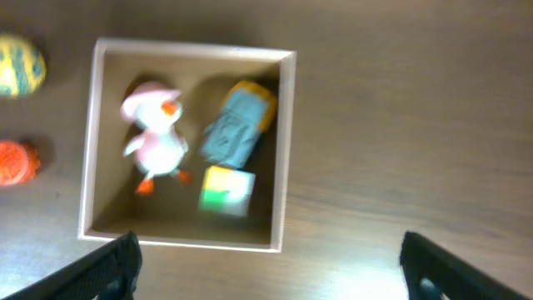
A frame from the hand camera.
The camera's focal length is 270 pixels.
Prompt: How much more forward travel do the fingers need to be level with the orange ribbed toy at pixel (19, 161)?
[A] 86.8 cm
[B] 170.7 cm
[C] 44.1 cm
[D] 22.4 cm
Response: [D]

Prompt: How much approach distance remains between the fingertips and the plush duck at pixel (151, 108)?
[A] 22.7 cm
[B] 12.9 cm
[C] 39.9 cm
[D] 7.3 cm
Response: [A]

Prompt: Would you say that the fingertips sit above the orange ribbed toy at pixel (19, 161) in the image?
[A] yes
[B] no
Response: [B]

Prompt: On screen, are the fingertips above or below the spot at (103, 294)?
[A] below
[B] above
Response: [B]

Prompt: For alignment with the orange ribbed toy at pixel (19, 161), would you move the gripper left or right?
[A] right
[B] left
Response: [B]

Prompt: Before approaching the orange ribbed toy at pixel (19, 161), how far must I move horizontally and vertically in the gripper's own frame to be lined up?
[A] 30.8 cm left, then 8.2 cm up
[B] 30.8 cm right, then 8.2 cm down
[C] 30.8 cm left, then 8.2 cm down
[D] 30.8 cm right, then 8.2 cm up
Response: [C]

